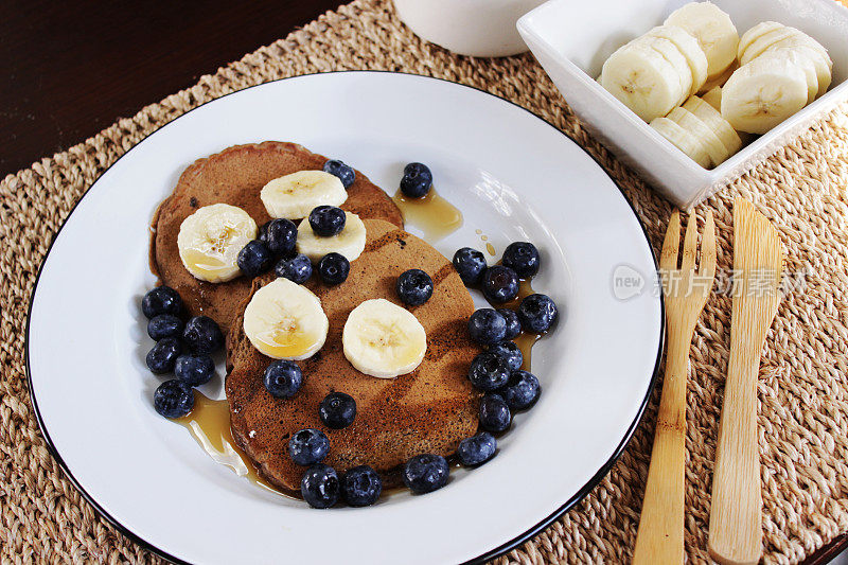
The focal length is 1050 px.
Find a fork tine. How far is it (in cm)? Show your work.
Location: (708, 247)
Edge pixels: (707, 277), (709, 210)
Size in the image = sqrt((709 - 707)^2 + (277 - 210)^2) = 67 px
Physical size ≈ 2.5 cm
Depth = focal length * physical size / size in the image = 1050 * 2.5 / 67 = 39.2 cm
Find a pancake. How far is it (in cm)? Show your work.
Location: (378, 400)
Edge pixels: (251, 457), (467, 294)
Size in the image = sqrt((467 - 251)^2 + (457 - 294)^2) = 271 px
Physical size ≈ 9.5 cm
Depth = focal length * physical size / size in the image = 1050 * 9.5 / 271 = 36.8 cm
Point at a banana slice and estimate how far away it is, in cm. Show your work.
Location: (763, 93)
Edge pixels: (724, 118), (801, 70)
Size in the image = sqrt((801 - 724)^2 + (118 - 70)^2) = 91 px
Physical size ≈ 3.4 cm
Depth = focal length * physical size / size in the image = 1050 * 3.4 / 91 = 39.2 cm
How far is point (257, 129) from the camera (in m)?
0.433
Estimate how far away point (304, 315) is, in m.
0.371
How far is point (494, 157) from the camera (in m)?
0.427
